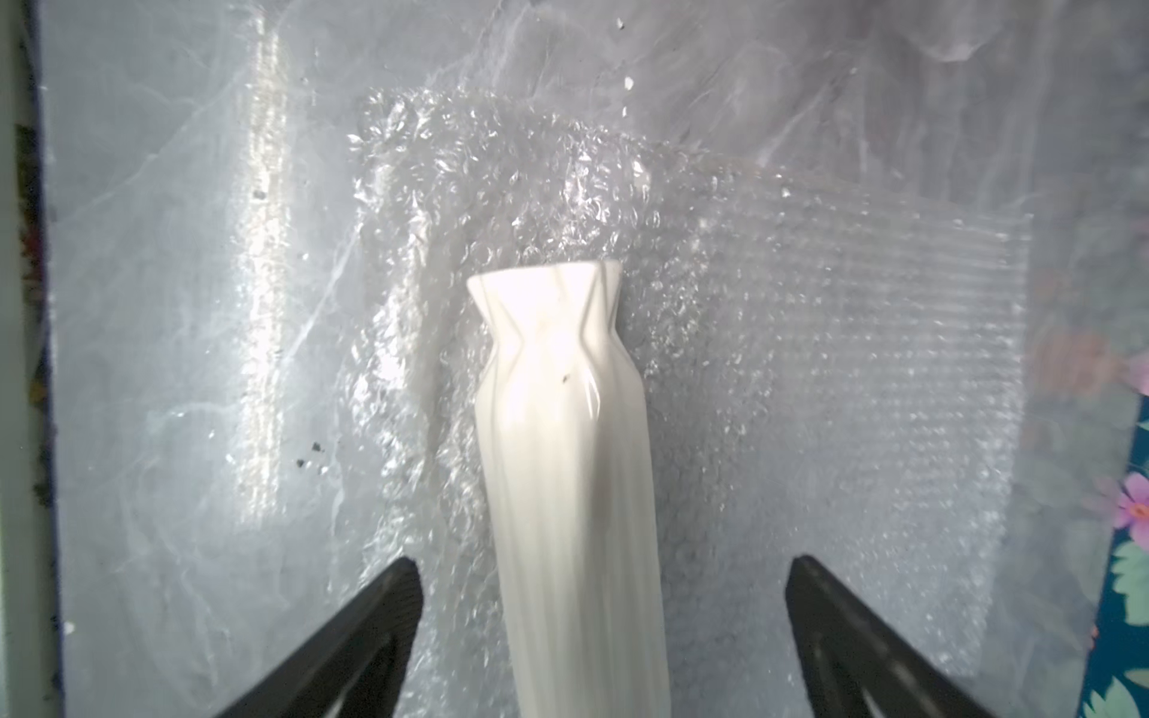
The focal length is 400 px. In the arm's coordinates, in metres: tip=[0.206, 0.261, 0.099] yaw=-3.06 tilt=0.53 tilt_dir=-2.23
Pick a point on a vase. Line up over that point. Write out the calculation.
Vase: at (573, 466)
Going straight down, the gripper lands at: (554, 518)
Offset right in the image ≈ 0.005 m
Offset up in the image ≈ 0.016 m
Image right, in the arm's axes = (cos(yaw), sin(yaw)) = (cos(-3.06), sin(-3.06)) = (-0.997, -0.082)
Image up, in the arm's axes = (-sin(yaw), cos(yaw)) = (0.082, -0.997)
Move = offset right × image right + offset up × image up = 0.005 × (-0.997, -0.082) + 0.016 × (0.082, -0.997) = (-0.004, -0.016) m
New position = tip + move = (0.206, 0.261) + (-0.004, -0.016) = (0.202, 0.245) m
Distance to move = √((-0.004)² + (-0.016)²) = 0.016 m
Lined up before the move (within 0.02 m)? 0.016 < 0.02, so yes
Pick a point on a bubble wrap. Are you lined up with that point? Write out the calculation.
Bubble wrap: at (809, 374)
Going straight down, the gripper lands at: (554, 518)
Offset right in the image ≈ 0.164 m
Offset up in the image ≈ 0.030 m
Image right, in the arm's axes = (cos(yaw), sin(yaw)) = (cos(-3.06), sin(-3.06)) = (-0.997, -0.082)
Image up, in the arm's axes = (-sin(yaw), cos(yaw)) = (0.082, -0.997)
Move = offset right × image right + offset up × image up = 0.164 × (-0.997, -0.082) + 0.030 × (0.082, -0.997) = (-0.161, -0.043) m
New position = tip + move = (0.206, 0.261) + (-0.161, -0.043) = (0.045, 0.218) m
Distance to move = √((-0.161)² + (-0.043)²) = 0.167 m
Lined up (within 0.02 m)? 0.167 ≥ 0.02, so no
